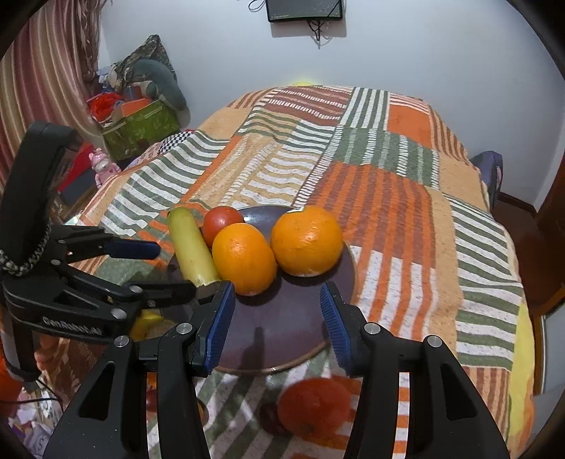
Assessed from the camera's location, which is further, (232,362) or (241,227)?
(241,227)

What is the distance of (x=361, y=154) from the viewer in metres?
0.351

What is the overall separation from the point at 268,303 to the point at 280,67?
1303 mm

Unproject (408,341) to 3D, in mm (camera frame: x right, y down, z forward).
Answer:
(51, 42, 66)

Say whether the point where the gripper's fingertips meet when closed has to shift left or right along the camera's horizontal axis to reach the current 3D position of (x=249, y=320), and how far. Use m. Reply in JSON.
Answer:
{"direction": "left", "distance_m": 0.025}

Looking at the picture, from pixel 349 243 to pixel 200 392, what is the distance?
0.201 m

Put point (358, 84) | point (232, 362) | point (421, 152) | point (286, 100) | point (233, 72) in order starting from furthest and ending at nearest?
point (233, 72), point (358, 84), point (286, 100), point (421, 152), point (232, 362)

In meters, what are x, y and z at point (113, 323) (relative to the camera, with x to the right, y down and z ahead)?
(-0.075, 0.041, 0.074)

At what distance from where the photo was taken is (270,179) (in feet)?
1.040

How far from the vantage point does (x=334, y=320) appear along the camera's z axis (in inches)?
3.43

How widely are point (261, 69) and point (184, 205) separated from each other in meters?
1.186

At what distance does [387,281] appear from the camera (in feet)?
0.602

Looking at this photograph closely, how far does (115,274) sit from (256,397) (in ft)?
0.731

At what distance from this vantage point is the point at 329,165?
33.9 cm

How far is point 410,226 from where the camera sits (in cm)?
22.7

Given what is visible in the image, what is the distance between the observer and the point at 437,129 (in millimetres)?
384

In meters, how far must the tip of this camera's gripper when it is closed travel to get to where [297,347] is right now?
0.055

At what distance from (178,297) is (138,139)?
1.441m

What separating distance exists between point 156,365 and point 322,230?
15.2 centimetres

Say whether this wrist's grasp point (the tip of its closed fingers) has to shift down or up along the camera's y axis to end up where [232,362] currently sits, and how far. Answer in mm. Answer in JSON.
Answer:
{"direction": "down", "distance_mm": 61}

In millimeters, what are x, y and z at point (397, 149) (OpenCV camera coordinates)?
(223, -156, 336)

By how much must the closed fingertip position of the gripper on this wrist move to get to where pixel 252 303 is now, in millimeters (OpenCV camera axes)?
(-23, 27, 64)

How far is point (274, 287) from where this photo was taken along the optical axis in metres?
0.203

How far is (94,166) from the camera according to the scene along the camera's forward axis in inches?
26.28

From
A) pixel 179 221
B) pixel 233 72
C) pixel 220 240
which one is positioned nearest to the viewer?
pixel 220 240

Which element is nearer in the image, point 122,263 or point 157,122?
point 122,263

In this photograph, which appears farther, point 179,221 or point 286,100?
point 286,100
